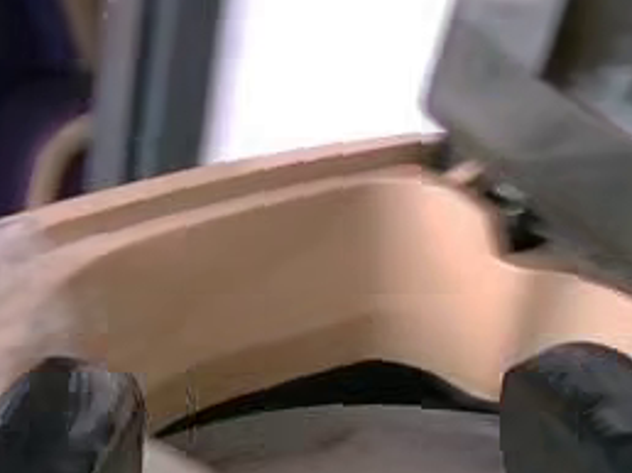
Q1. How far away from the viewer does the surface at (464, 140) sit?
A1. 47.9 cm.

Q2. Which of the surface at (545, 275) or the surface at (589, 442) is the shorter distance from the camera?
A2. The surface at (589, 442).

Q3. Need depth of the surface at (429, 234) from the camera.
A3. 46.7 cm.

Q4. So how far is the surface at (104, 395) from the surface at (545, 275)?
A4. 37.2 cm.

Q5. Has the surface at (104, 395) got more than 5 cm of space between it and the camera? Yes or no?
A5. Yes.

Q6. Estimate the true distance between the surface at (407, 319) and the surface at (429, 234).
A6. 4.3 cm.

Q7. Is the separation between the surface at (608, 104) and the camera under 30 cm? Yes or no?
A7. No.

